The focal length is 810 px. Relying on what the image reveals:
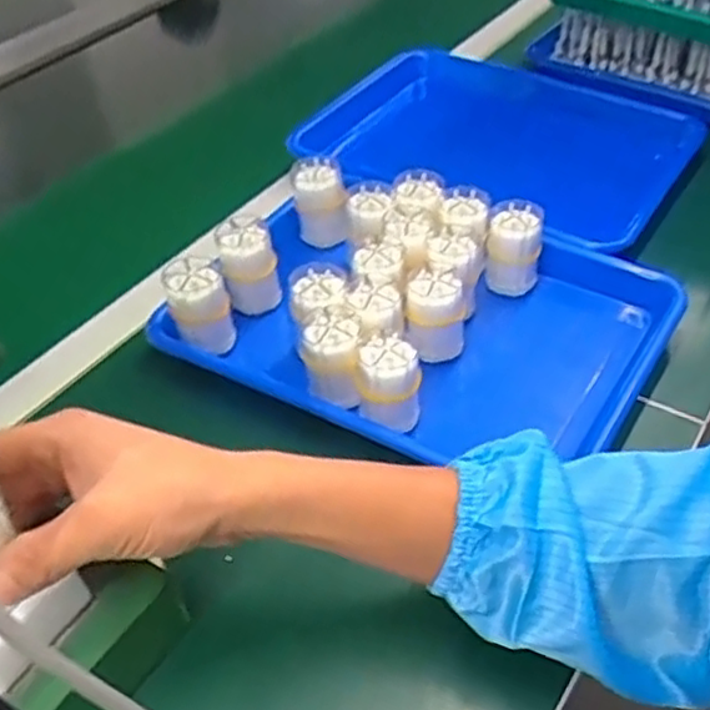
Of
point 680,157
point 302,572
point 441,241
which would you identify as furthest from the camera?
point 680,157

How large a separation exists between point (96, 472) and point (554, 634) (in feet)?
0.73

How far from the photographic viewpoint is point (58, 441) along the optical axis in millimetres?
373

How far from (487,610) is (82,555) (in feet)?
0.61

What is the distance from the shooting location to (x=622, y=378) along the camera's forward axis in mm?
601

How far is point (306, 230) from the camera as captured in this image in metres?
0.69

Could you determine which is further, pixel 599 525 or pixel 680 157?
pixel 680 157

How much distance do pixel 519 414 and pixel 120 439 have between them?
34.5cm

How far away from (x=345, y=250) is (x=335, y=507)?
0.34 meters

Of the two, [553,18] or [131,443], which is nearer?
[131,443]

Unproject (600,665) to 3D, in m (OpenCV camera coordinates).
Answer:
(0.118, 0.149, 0.365)

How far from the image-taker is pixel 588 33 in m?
0.89

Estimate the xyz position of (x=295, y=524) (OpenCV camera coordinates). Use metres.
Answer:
(-0.028, 0.080, 0.376)

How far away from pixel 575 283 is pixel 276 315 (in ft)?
0.77

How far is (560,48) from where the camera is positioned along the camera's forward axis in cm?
91.5

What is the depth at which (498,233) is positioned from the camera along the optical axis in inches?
23.54

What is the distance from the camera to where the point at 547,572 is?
0.36m

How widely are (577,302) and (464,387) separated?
11.6cm

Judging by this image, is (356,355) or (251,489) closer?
(251,489)

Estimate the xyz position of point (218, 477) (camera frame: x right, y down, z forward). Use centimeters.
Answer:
(-6.2, 5.7, 37.1)

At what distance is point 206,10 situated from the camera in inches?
93.88

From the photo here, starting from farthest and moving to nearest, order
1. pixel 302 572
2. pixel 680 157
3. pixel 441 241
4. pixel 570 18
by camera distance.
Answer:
pixel 570 18 > pixel 680 157 > pixel 441 241 > pixel 302 572

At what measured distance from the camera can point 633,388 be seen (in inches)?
22.73
